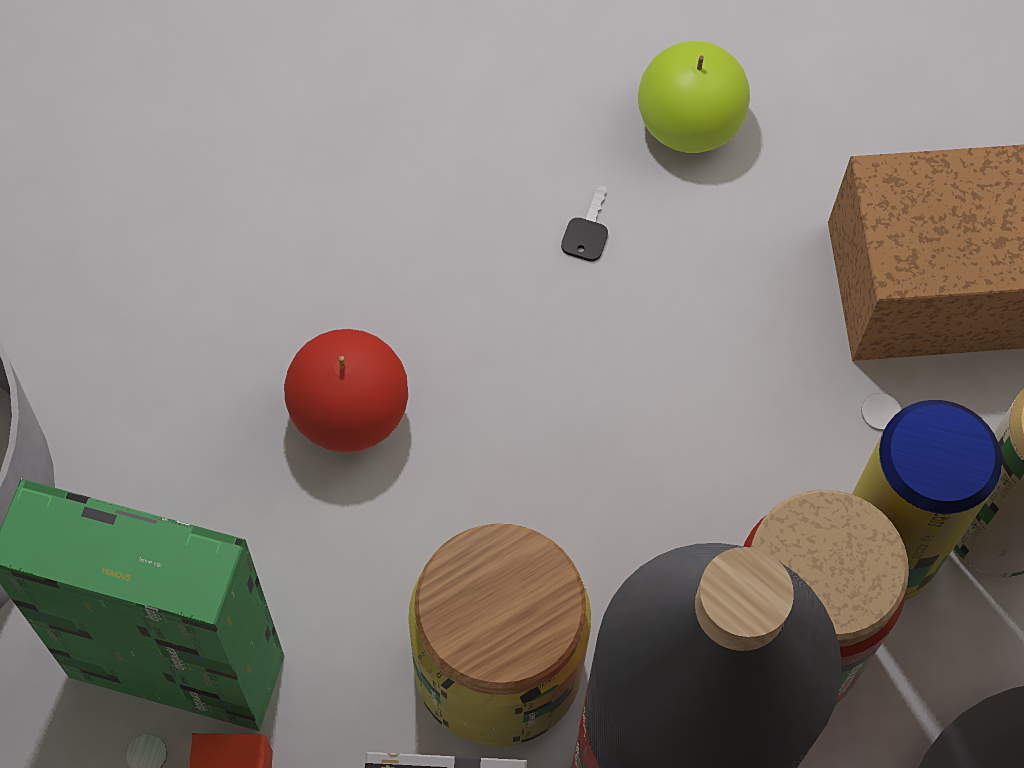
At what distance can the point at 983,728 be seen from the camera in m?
0.90

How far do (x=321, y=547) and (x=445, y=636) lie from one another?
14.0 centimetres

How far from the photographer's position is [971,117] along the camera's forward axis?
3.446 ft

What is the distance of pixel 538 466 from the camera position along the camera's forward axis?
3.157 ft

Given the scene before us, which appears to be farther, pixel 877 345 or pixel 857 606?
pixel 877 345

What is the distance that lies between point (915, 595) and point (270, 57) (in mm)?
454

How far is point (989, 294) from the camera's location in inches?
36.58

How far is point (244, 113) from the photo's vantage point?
1044mm

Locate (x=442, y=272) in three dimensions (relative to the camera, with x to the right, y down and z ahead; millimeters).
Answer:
(-37, -59, 1006)

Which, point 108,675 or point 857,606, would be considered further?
point 108,675

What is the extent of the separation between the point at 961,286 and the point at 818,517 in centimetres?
17.6

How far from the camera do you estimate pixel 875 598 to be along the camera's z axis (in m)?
0.80

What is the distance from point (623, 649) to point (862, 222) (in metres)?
0.35

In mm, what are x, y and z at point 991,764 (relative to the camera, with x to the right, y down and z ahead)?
(225, 178, 896)

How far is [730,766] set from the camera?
0.66 meters

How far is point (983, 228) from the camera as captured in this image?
942 mm

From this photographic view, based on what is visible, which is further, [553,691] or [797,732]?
[553,691]
